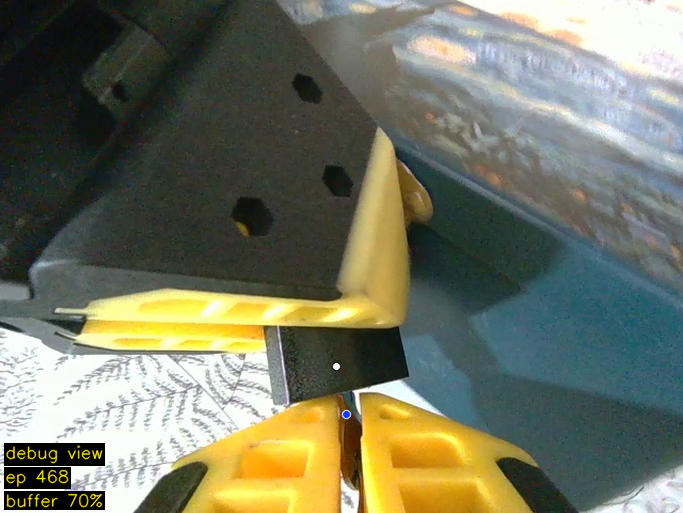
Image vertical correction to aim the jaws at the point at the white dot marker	up
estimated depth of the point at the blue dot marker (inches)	3.3
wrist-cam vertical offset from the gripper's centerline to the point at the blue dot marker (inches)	up by 0.3
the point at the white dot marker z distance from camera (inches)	3.3
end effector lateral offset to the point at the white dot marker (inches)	left by 0.1
